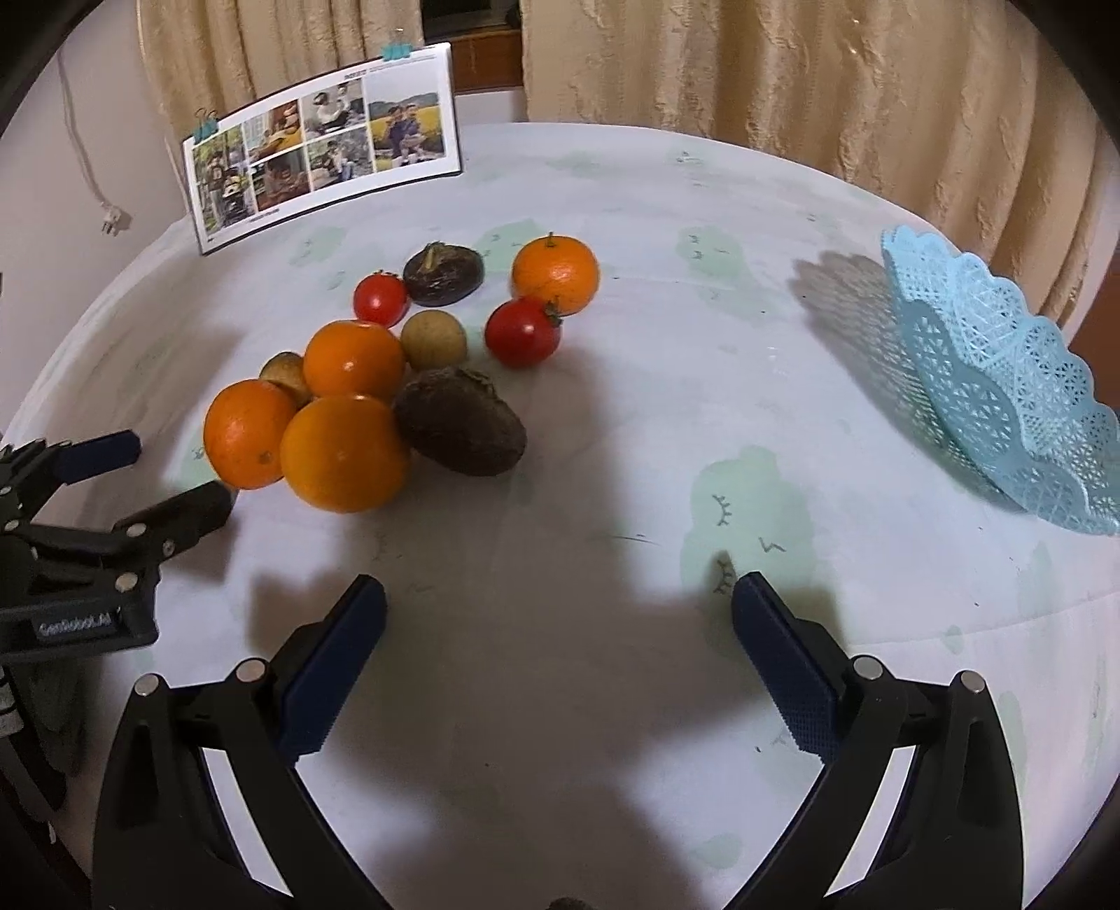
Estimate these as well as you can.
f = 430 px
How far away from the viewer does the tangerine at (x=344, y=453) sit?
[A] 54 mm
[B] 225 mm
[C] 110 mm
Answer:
C
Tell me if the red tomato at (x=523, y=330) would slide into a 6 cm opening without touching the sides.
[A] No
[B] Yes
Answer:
B
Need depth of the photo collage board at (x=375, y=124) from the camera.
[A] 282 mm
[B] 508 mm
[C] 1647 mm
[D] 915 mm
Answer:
A
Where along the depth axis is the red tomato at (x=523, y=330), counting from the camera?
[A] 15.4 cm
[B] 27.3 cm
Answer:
A
